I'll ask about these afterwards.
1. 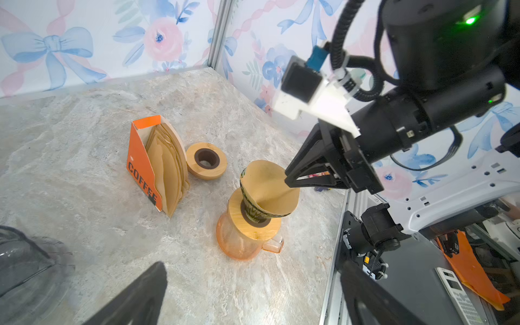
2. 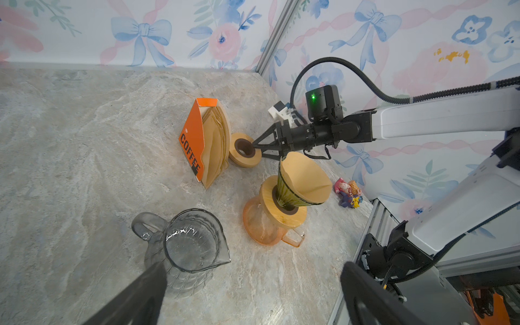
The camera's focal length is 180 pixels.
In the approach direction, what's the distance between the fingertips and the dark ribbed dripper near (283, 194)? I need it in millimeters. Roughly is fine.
The dark ribbed dripper near (283, 194) is 189 millimetres ahead.
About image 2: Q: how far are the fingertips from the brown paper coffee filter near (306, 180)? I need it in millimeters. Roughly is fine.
Looks like 265 millimetres.
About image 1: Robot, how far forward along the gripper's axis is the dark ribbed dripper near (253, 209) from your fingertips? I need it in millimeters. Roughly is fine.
Roughly 154 millimetres.
